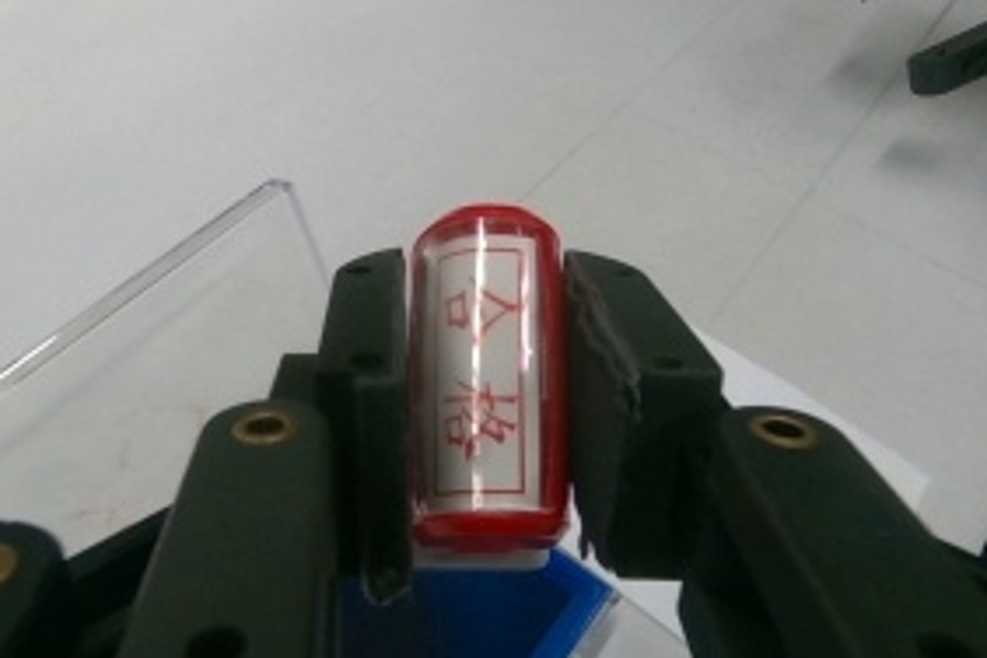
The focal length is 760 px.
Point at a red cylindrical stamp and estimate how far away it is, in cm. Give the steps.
Location: (488, 467)
Edge pixels: (488, 208), (488, 554)
Apparent span = 554 - 208 = 346 px
Physical span ≈ 4.9 cm
Distance = focal length · physical span / apparent span = 760 · 4.9 / 346 = 10.8 cm
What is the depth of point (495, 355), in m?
0.10
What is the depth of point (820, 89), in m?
0.37
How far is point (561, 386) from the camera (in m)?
0.11
